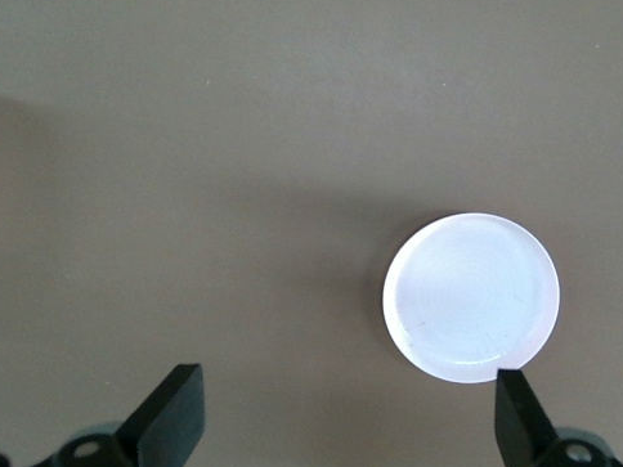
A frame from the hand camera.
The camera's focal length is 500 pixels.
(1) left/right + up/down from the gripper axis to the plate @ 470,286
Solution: 10.3 cm to the right, then 7.5 cm down
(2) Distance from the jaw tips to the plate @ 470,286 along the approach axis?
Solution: 35.9 cm
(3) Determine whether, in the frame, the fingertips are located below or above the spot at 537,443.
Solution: above
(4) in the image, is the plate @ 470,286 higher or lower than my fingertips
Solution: higher
